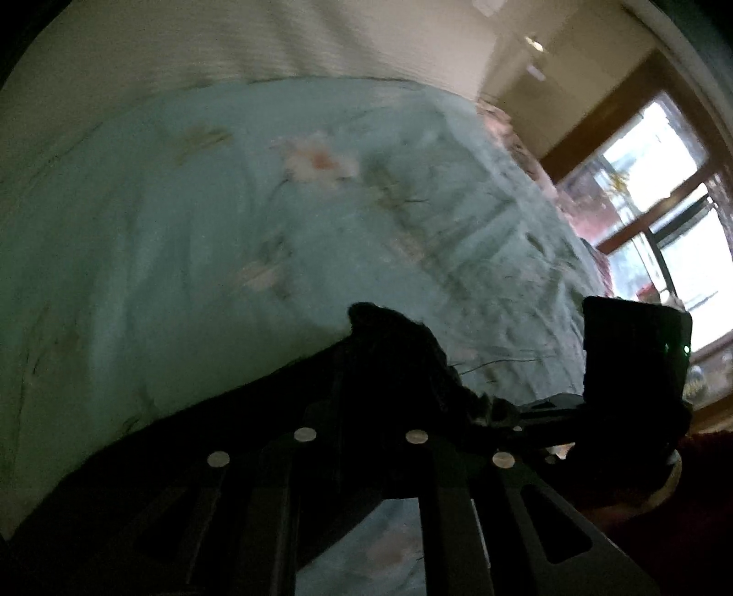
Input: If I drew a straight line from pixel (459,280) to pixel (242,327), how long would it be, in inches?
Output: I'd say 10.6 inches.
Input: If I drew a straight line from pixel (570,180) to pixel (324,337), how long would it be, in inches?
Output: I'd say 101.0 inches.
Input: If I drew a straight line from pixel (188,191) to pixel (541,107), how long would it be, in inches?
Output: I'd say 89.4 inches.
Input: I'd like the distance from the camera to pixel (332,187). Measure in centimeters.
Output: The depth is 32.1 centimeters.
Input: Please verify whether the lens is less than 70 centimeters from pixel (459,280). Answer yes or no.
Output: yes
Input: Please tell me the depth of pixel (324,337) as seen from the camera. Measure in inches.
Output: I'd estimate 9.8 inches.
